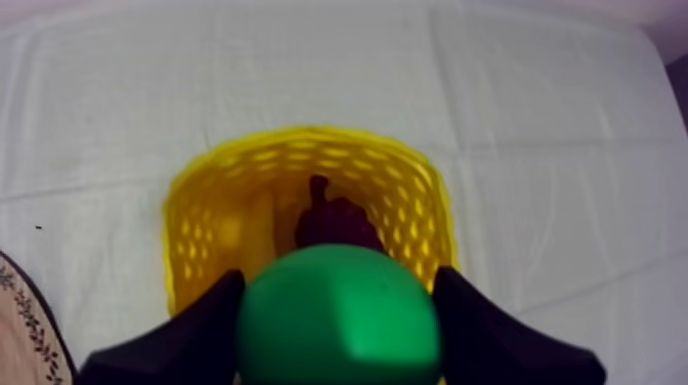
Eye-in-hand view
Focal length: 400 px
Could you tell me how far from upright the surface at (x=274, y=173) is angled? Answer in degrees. 12 deg
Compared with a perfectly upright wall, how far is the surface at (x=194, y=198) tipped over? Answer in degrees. 8 deg
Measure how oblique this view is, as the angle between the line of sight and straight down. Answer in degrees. 16 deg
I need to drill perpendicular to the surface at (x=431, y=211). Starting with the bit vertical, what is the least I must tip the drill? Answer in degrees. 86 deg
